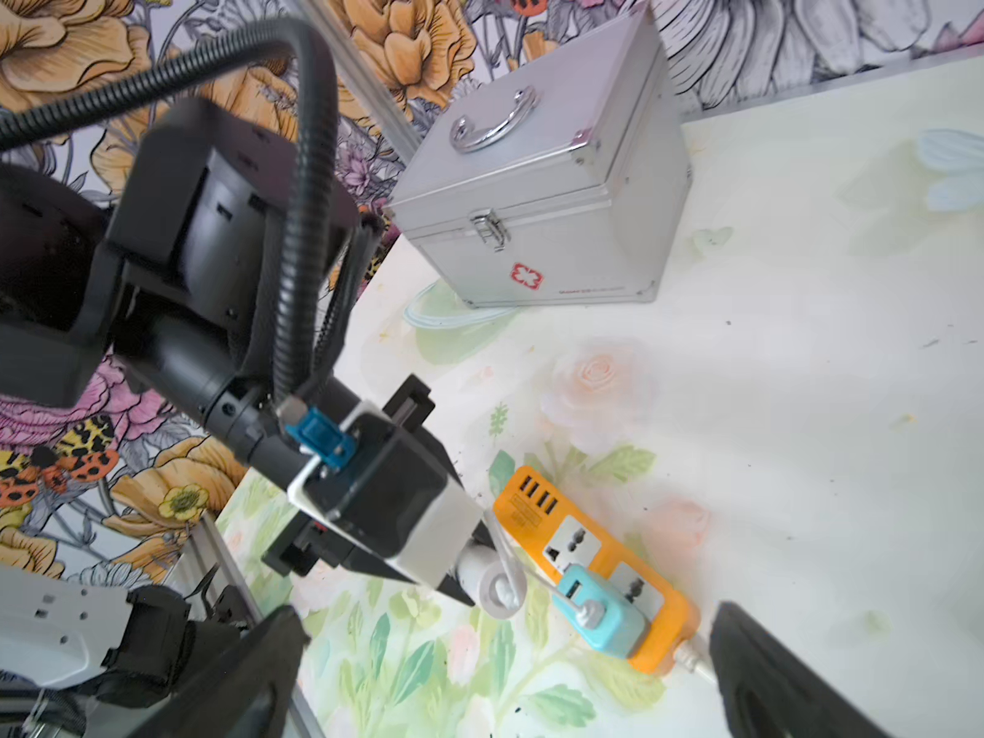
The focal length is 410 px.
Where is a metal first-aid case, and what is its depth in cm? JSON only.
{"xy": [545, 182], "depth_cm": 33.6}
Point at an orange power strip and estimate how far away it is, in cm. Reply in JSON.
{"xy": [558, 534], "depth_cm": 29.3}
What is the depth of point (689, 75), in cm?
50.1
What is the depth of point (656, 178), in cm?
38.0
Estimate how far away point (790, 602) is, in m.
0.24
